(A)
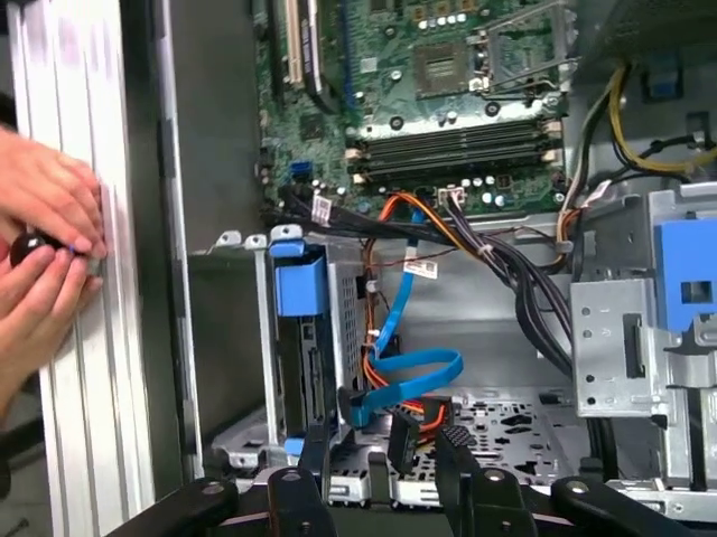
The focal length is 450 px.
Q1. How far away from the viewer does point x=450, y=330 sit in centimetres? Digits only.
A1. 37.3

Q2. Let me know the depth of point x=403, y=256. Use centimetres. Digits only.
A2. 32.7

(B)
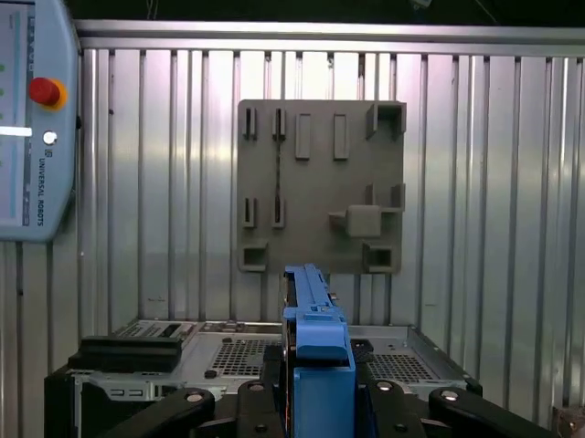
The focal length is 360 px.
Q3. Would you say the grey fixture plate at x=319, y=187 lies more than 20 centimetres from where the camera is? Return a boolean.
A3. True

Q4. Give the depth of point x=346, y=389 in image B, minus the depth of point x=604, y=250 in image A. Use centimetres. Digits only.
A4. -13.3

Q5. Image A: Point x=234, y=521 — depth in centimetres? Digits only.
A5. 9.9

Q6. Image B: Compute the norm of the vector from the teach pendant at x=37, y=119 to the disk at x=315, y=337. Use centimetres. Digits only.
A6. 45.3

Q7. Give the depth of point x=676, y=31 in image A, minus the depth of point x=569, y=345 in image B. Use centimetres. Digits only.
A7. -20.1

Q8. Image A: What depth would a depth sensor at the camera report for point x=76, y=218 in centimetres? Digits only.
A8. 42.2

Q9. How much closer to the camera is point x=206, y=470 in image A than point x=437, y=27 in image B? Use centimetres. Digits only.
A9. 21.8

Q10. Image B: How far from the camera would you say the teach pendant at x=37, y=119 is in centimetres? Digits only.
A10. 42.2

